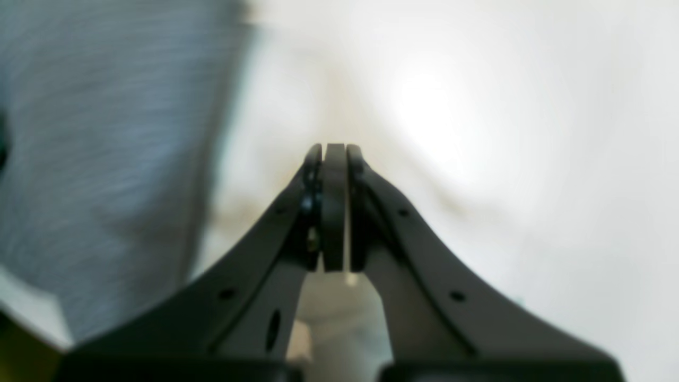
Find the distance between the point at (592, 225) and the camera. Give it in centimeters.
15 centimeters from the camera.

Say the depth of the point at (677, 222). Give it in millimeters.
It's 139 millimeters away.

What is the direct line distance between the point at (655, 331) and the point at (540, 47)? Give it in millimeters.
Straight line: 157 millimeters.

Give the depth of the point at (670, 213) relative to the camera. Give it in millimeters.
Its depth is about 139 millimeters.

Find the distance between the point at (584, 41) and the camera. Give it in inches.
Somewhere near 5 inches.

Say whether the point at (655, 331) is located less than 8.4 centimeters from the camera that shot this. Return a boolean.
False

